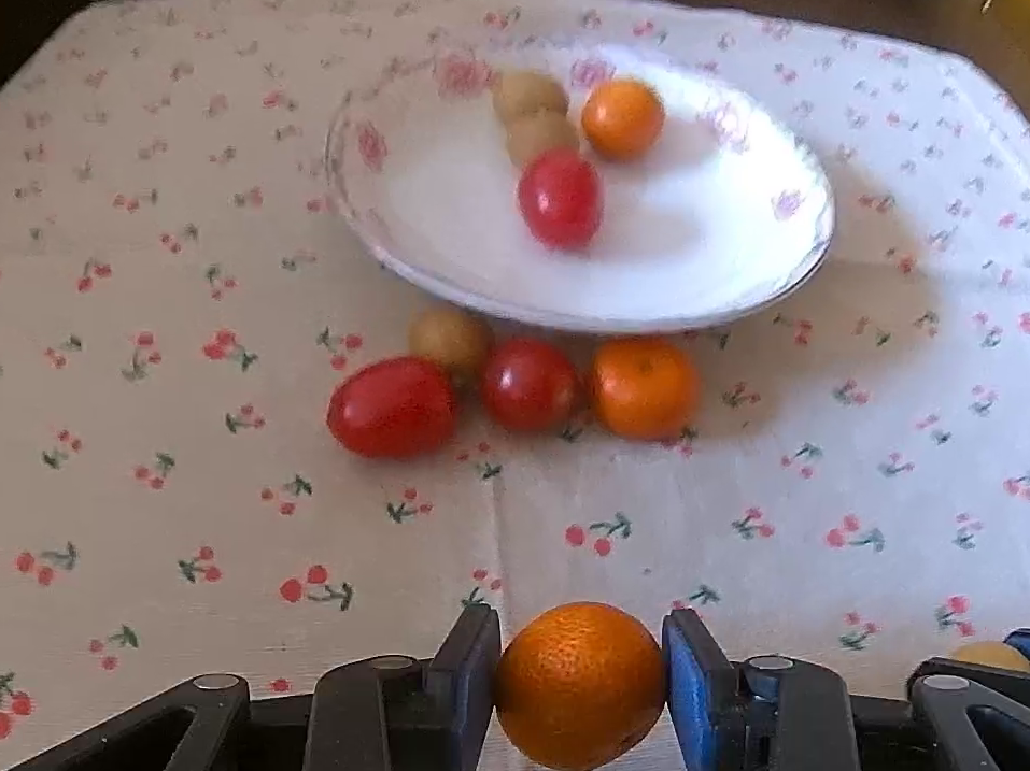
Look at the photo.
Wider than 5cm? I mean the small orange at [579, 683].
No.
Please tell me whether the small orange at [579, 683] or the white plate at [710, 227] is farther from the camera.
The white plate.
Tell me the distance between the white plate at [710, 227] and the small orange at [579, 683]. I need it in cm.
Approx. 21.6cm.
